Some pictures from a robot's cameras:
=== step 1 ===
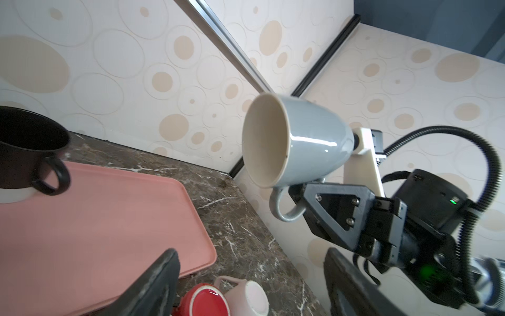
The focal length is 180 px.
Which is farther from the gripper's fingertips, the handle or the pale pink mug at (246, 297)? the handle
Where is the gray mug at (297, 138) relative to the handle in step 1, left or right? right
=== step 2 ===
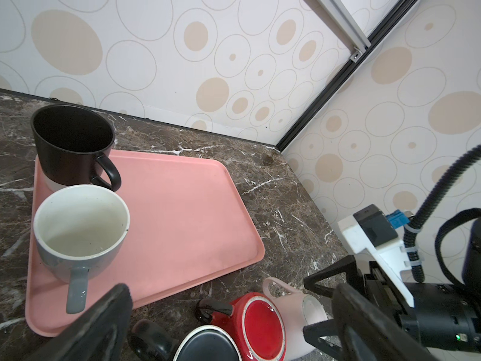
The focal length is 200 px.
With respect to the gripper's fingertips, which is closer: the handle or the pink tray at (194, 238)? the handle
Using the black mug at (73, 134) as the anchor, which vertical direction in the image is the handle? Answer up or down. down
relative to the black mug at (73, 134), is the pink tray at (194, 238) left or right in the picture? right
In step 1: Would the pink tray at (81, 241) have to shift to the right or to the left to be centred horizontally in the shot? right
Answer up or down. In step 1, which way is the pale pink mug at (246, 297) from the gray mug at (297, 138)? down
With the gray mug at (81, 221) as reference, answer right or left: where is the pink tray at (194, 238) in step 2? right
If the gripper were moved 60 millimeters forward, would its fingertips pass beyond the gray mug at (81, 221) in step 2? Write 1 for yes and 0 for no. 0
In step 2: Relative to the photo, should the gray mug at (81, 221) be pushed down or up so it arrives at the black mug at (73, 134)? up
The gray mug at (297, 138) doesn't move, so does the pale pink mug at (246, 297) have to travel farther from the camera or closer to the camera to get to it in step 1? closer
